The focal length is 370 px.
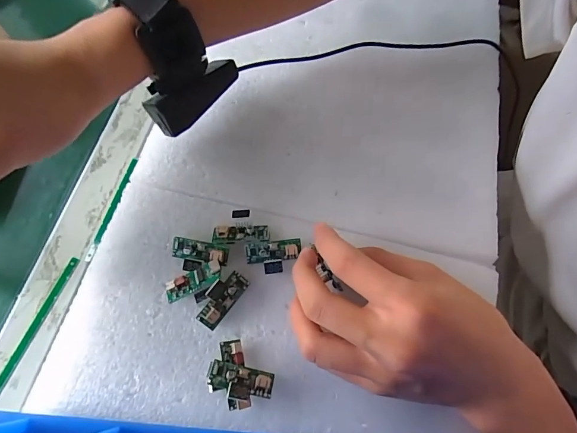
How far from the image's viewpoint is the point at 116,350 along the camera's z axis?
23.7 centimetres

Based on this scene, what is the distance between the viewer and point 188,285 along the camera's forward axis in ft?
0.789

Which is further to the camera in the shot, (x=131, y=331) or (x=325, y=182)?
(x=325, y=182)

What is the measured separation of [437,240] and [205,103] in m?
0.200

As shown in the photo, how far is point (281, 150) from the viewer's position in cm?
29.1

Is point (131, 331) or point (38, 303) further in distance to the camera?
point (38, 303)

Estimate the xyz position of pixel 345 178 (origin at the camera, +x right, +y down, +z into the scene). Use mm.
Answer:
(44, -29, 280)

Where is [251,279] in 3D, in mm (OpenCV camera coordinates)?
(-25, 43, 252)

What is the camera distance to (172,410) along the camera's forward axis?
223 mm

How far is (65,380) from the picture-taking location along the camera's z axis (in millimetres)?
230

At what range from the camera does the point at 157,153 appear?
0.287 m

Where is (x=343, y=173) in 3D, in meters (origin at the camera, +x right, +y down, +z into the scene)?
(0.043, -0.033, 0.283)

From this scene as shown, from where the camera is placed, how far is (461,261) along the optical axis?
0.256 metres

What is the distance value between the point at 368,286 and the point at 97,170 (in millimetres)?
254

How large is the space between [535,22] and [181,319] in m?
0.308

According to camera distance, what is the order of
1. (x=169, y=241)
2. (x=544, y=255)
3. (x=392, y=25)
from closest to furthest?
(x=169, y=241) < (x=544, y=255) < (x=392, y=25)

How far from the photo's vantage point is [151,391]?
22.7cm

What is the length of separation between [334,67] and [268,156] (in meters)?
0.103

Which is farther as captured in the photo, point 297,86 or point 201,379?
point 297,86

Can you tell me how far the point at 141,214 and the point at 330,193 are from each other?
137 millimetres

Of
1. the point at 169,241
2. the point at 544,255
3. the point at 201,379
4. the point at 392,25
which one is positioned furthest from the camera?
the point at 392,25

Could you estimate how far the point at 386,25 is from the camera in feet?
1.224

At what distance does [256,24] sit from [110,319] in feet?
0.742
